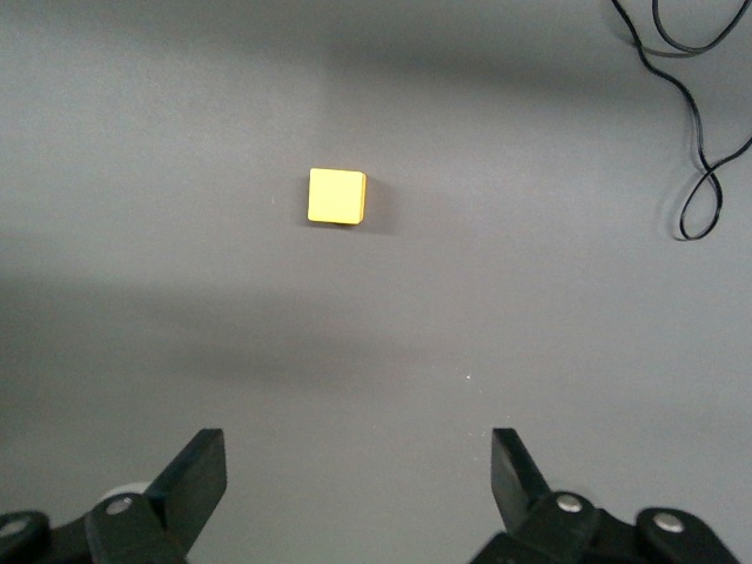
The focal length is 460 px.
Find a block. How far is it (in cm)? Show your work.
Location: (335, 190)
Edge pixels: (310, 194), (365, 198)
Span in the image = √((365 − 310)² + (198 − 194)²) = 55 px
Actual span ≈ 5.3 cm
Distance = focal length × actual span ÷ span in the image = 460 × 5.3 ÷ 55 = 44.3 cm
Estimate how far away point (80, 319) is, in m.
0.523
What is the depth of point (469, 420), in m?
0.526
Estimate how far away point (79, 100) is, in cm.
47.7
